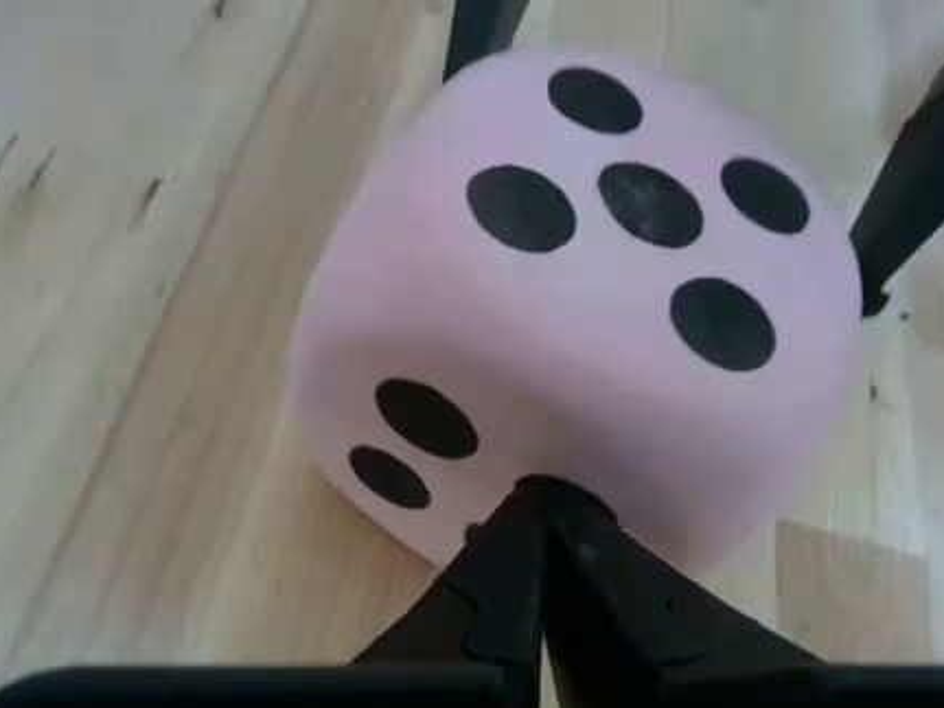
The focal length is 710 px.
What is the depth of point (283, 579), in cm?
15.2
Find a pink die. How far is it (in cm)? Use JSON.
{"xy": [581, 305], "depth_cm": 9.3}
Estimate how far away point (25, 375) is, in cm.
15.7
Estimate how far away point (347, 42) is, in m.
0.223
